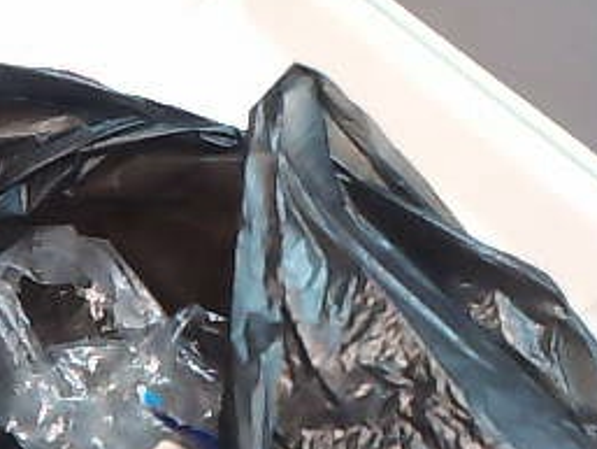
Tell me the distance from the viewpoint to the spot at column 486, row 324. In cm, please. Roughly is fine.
19 cm
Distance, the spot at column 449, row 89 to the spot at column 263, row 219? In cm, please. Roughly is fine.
57 cm
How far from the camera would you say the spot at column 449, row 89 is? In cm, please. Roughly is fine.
71 cm
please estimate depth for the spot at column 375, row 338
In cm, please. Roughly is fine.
15 cm
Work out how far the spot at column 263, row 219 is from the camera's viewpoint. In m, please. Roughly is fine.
0.16 m
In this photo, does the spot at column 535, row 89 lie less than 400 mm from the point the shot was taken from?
no
